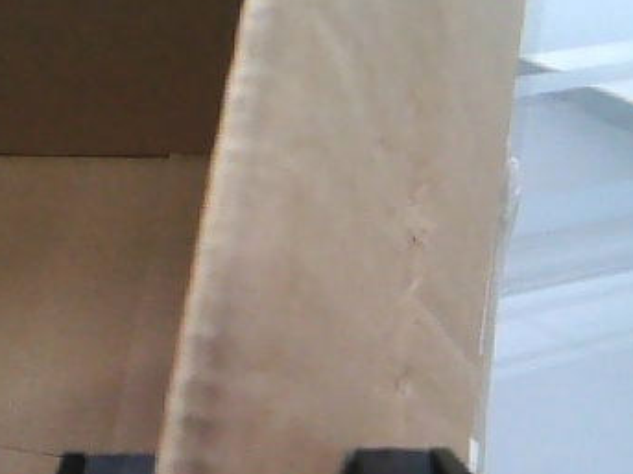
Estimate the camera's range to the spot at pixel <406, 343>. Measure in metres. 0.142 metres, roughly.
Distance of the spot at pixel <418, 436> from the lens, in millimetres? I'd say 149 millimetres.
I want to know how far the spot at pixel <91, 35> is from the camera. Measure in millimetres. Roughly 282 millimetres.
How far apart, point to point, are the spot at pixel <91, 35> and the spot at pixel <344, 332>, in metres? About 0.202 metres.
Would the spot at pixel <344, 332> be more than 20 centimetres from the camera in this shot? Nope.
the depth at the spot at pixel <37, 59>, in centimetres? It's 30.4 centimetres away.
